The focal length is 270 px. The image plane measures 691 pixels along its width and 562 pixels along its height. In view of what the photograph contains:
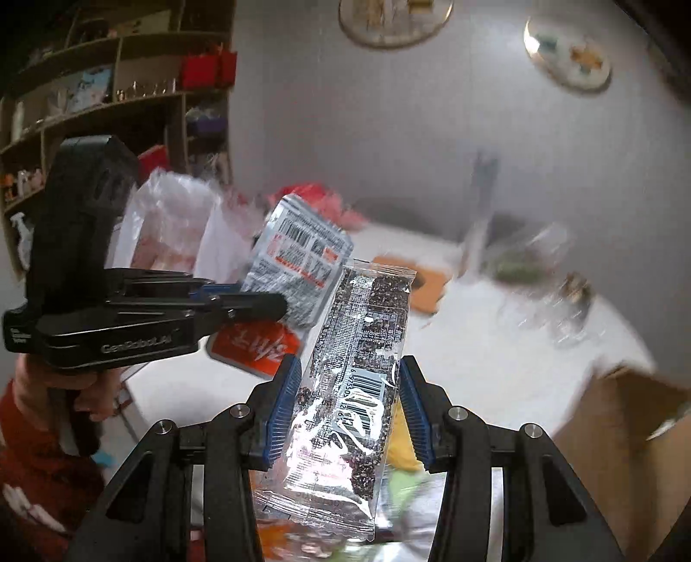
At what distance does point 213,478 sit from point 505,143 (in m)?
1.240

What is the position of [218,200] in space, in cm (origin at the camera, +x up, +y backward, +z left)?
(15.8, -38.9, 21.1)

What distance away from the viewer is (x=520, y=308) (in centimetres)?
47.5

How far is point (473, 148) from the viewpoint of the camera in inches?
35.77

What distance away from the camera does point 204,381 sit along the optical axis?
316mm

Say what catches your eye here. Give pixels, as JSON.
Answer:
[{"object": "cardboard box", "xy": [622, 437]}]

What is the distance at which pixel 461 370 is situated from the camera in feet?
1.130

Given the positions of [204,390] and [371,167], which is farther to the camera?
[371,167]

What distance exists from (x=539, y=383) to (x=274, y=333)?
0.387 m

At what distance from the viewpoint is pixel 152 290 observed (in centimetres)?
13.2

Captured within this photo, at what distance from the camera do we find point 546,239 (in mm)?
418

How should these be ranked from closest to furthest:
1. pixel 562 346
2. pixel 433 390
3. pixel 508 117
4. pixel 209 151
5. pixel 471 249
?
pixel 433 390, pixel 562 346, pixel 471 249, pixel 508 117, pixel 209 151

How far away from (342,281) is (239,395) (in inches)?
9.49

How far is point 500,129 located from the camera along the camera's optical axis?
31.52 inches

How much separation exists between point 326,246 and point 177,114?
5.015 feet

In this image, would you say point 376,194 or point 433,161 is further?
point 376,194

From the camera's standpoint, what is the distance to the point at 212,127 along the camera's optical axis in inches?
45.43

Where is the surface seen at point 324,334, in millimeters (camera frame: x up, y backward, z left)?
(-20, -130, 10)
